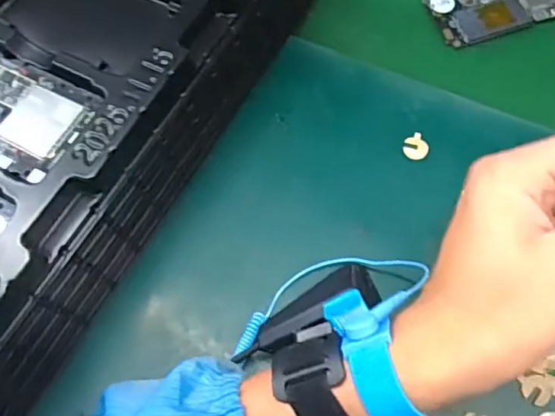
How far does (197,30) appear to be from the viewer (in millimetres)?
367

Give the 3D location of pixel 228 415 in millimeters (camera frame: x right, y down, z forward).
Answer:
(-23, 97, 263)

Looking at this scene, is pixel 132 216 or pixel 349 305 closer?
pixel 349 305

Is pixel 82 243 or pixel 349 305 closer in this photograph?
pixel 349 305

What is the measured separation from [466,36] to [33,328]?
0.382 meters

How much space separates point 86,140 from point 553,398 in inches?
12.46

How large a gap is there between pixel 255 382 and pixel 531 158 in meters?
0.170

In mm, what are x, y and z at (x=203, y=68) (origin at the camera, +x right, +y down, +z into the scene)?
(-48, -92, 377)

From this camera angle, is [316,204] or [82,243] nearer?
[82,243]

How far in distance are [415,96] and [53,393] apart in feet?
1.077

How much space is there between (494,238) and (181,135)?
0.230 m

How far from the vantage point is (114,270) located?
1.261 feet

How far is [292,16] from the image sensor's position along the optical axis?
0.452m

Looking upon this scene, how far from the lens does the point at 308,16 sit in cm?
48.6

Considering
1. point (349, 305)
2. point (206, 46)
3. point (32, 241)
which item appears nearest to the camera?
point (349, 305)

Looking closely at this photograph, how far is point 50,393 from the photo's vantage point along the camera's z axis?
371 mm

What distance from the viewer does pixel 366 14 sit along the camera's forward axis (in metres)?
0.499

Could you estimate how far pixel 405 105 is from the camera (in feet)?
1.386

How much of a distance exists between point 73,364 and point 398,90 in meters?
0.304

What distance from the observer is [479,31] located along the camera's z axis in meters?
0.453

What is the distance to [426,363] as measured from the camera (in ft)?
0.777

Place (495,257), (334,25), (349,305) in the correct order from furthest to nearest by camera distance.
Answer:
(334,25)
(349,305)
(495,257)

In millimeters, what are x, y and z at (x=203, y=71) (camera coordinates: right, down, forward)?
(-49, -91, 377)
